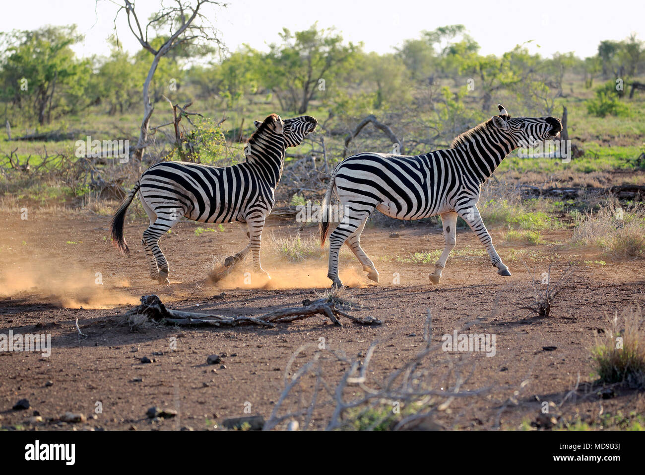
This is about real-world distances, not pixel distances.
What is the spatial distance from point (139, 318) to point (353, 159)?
333 centimetres

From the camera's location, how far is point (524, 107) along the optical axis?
21.6 metres

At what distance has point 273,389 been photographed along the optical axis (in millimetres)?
4281

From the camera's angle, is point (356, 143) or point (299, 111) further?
point (299, 111)

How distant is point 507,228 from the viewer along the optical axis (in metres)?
11.5

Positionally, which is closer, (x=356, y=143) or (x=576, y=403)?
(x=576, y=403)

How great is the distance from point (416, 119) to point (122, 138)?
9.31m

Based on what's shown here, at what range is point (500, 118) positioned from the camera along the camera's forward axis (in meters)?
8.01

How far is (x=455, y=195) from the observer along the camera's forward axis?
25.6 feet

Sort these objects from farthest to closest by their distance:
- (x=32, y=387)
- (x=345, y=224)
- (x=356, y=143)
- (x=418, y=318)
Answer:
(x=356, y=143) > (x=345, y=224) > (x=418, y=318) > (x=32, y=387)

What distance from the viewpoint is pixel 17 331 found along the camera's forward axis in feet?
19.1

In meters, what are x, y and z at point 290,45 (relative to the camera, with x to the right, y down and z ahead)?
(-1.84, -11.17, 34.16)

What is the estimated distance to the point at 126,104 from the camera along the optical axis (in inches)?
1369

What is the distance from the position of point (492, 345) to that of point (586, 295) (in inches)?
93.6

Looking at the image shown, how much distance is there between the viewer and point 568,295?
23.0 ft

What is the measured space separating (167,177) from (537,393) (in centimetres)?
534

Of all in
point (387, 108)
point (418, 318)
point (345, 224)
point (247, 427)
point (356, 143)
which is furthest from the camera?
point (387, 108)

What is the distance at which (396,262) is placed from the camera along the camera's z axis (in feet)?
30.6

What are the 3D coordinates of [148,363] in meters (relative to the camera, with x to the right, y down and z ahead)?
(-1.44, 1.04, 4.86)

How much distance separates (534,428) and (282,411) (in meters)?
1.61

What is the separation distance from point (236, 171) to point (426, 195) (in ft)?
8.60

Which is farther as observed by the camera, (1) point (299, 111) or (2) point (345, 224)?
(1) point (299, 111)

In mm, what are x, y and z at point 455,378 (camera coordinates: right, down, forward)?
(988, 1047, 4340)
